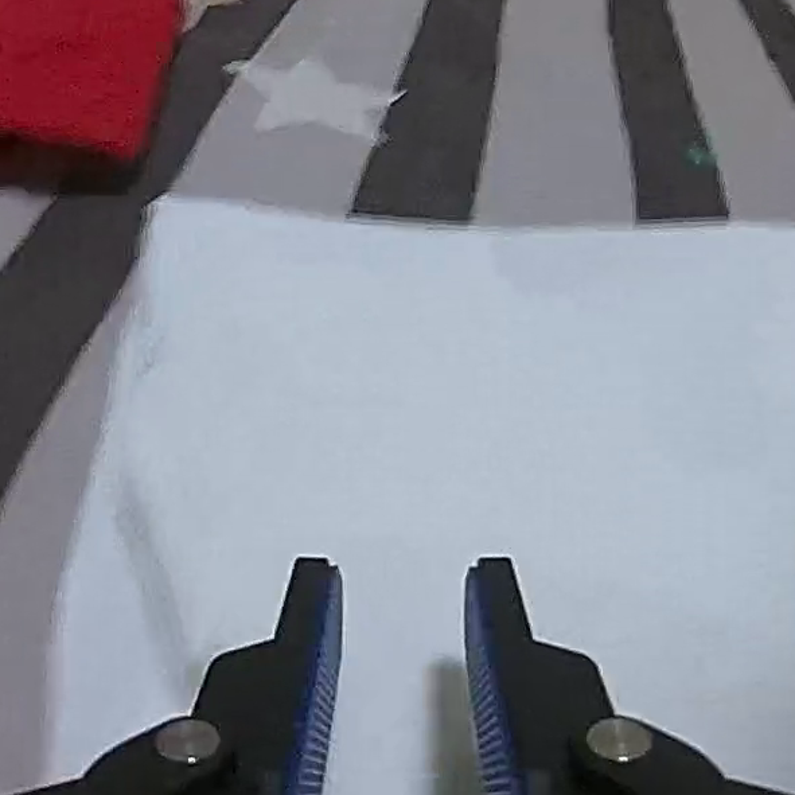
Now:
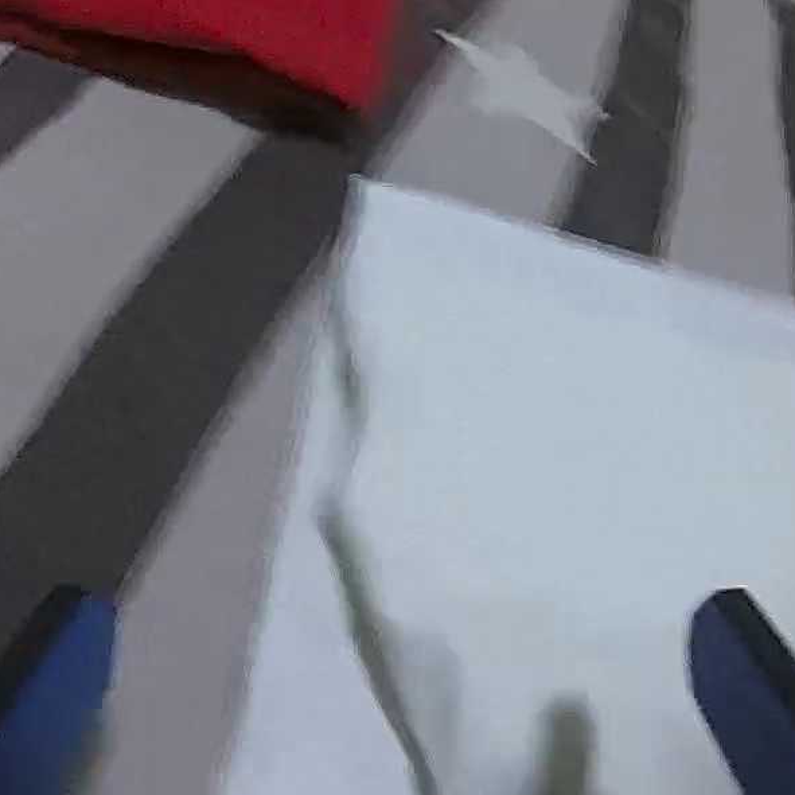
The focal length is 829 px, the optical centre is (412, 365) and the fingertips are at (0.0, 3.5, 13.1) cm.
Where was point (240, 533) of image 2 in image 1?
[40, 565]
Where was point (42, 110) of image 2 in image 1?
out of view
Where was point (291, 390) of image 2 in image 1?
[87, 421]
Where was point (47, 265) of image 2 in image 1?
out of view
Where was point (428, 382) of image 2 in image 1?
[222, 383]
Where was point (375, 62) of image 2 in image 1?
[146, 109]
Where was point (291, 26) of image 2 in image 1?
[63, 96]
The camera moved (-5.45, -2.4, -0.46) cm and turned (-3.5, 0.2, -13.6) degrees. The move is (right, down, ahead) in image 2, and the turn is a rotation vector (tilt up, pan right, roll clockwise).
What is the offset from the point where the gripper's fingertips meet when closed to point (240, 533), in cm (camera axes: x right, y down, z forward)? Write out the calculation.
Same point in image 1: (40, 565)
Lens distortion: too large to triangulate
Estimated depth ≈ 18.2 cm
Right of the camera ≈ -3.9 cm
Down from the camera ≈ 3.8 cm
Offset = (right, down, depth) − fingertips = (-3.9, 3.8, 18.2) − (0.0, 3.5, 13.1) = (-3.9, 0.3, 5.1) cm
If I closed now, would that point be between the fingertips? no
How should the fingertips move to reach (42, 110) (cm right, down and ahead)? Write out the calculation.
Same point in image 1: out of view, so can't triangulate
Estimated depth ≈ 23.4 cm
Right of the camera ≈ -11.7 cm
Down from the camera ≈ -8.0 cm
Offset = (right, down, depth) − fingertips = (-11.7, -8.0, 23.4) − (0.0, 3.5, 13.1) = (-11.7, -11.5, 10.3) cm
If I closed now, would that point be between the fingertips? no
